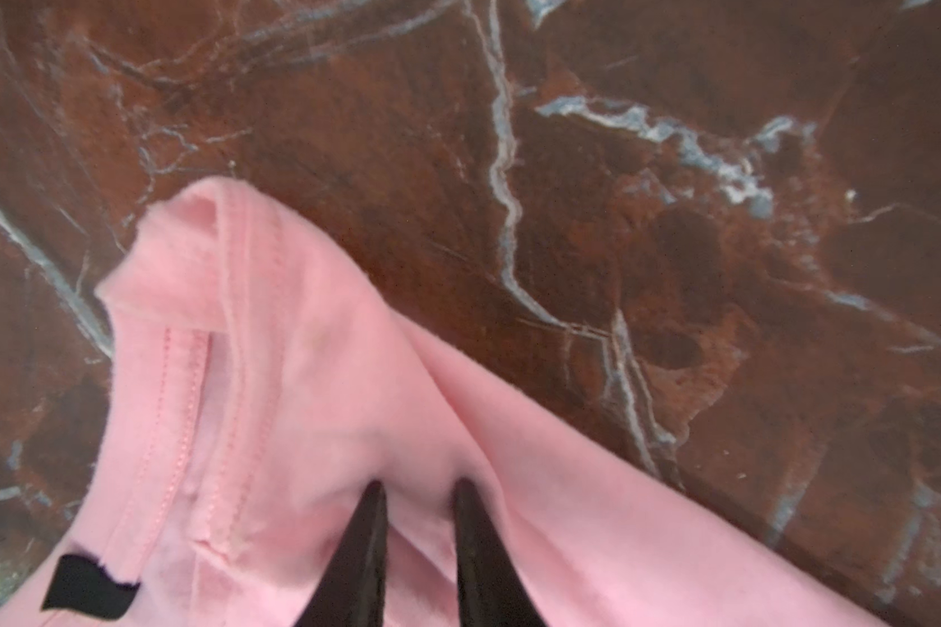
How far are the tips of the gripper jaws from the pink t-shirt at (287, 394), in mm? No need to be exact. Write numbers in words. forty-one millimetres
